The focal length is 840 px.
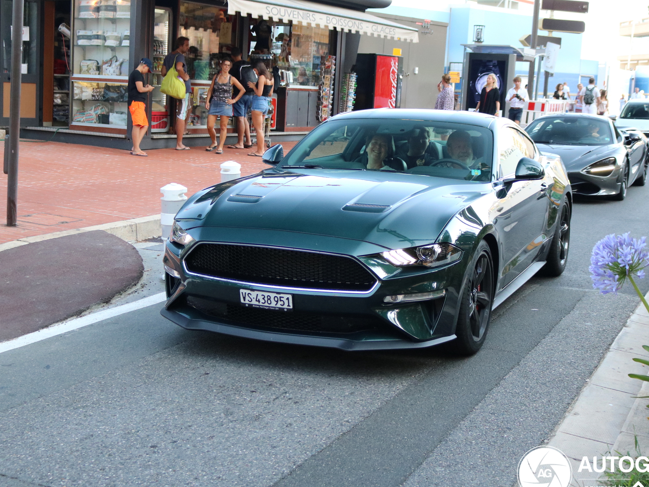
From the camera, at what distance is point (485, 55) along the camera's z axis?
28998mm

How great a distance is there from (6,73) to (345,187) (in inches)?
541

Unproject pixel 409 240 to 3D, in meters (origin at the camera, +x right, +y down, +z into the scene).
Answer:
(0.46, -0.02, 4.59)

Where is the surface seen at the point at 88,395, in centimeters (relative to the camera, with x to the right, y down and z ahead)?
(-121, 78, 432)

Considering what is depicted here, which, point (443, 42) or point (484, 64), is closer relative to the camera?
point (484, 64)

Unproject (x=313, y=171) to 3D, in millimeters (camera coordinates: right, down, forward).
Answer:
(-75, -502, 5886)

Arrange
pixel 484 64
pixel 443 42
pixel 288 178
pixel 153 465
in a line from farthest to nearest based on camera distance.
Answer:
1. pixel 443 42
2. pixel 484 64
3. pixel 288 178
4. pixel 153 465

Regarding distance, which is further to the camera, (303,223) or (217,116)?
(217,116)

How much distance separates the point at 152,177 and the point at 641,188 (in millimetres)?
9112

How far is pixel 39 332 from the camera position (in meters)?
5.47

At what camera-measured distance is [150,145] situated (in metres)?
16.3

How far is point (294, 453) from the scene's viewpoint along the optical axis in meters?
3.69

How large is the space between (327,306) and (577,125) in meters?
11.0

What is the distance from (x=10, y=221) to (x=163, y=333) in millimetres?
3528

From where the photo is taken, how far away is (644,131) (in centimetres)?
2177

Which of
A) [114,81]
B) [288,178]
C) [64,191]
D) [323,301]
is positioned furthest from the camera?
[114,81]

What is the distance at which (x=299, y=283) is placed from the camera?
14.9ft

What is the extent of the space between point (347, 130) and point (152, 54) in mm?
11143

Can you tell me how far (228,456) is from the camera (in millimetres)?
3639

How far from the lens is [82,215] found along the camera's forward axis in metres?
9.06

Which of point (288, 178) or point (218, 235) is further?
point (288, 178)

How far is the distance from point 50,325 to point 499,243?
302 cm

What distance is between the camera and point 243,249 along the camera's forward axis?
467cm
